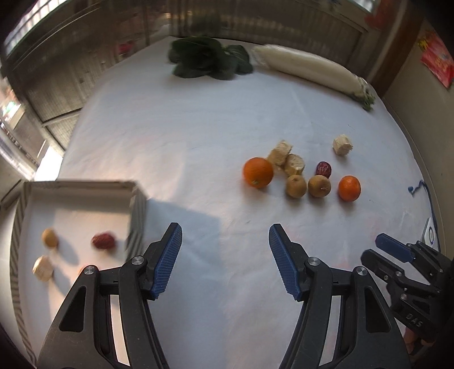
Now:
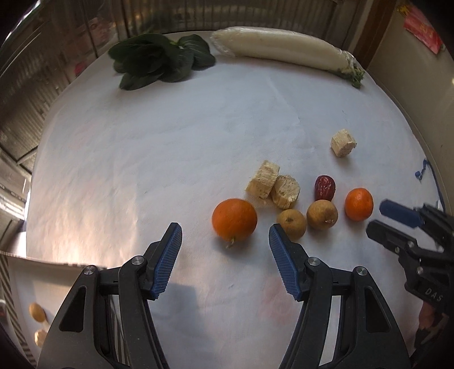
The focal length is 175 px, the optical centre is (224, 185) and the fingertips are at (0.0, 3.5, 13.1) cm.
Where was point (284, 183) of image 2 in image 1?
[294, 158]
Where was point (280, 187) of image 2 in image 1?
[291, 160]
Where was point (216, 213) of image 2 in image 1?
[248, 163]
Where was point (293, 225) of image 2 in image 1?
[297, 184]
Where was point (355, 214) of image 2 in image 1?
[345, 193]
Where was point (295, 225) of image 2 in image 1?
[298, 183]
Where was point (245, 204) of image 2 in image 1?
[267, 162]
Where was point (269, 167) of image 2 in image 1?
[285, 143]
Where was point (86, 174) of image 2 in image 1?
[140, 129]
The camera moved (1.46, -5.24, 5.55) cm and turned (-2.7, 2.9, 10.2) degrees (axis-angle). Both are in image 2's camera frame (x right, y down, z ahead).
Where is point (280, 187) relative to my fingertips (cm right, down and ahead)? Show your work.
Same point in image 1: (291, 160)
Lens distortion: small
With the camera's turn undone = (291, 160) rotated by (2.7, -2.9, -10.2) degrees = (276, 141)
Parallax in y = 141 - 187 = -46 px
Pixels from centre = 141 - 185 = -44 px
Depth = (focal length * move down - pixels from centre * move ahead) / parallax = (175 * (-5.24) - (-44) * 5.55) / (-46) = (-917 - (-244.2)) / (-46) = -672.8 / (-46) = 14.6 cm
Right of the camera = (x - centre x) * depth / focal length = (280 - 224) * 14.6 / 175 = 4.7 cm
Down from the camera = (y - centre y) * depth / focal length = (187 - 185) * 14.6 / 175 = 0.2 cm
From the fingertips = (right, down, depth) - fingertips = (4.7, 0.2, 14.6) - (0.0, 3.5, 13.1) = (4.7, -3.3, 1.5) cm
Between the fingers? no
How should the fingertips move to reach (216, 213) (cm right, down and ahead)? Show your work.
Same point in image 1: (248, 163)
Lens distortion: small
With the camera's turn undone = (248, 163) rotated by (2.7, -2.9, -10.2) degrees = (234, 152)
Parallax in y = 152 - 213 = -61 px
Pixels from centre = 152 - 185 = -33 px
Depth = (focal length * move down - pixels from centre * move ahead) / parallax = (175 * (-5.24) - (-33) * 5.55) / (-61) = (-917 - (-183.15)) / (-61) = -733.85 / (-61) = 12.0 cm
Right of the camera = (x - centre x) * depth / focal length = (216 - 224) * 12.0 / 175 = -0.5 cm
Down from the camera = (y - centre y) * depth / focal length = (213 - 185) * 12.0 / 175 = 1.9 cm
From the fingertips = (right, down, depth) - fingertips = (-0.5, 1.9, 12.0) - (0.0, 3.5, 13.1) = (-0.5, -1.6, -1.1) cm
Between the fingers? maybe
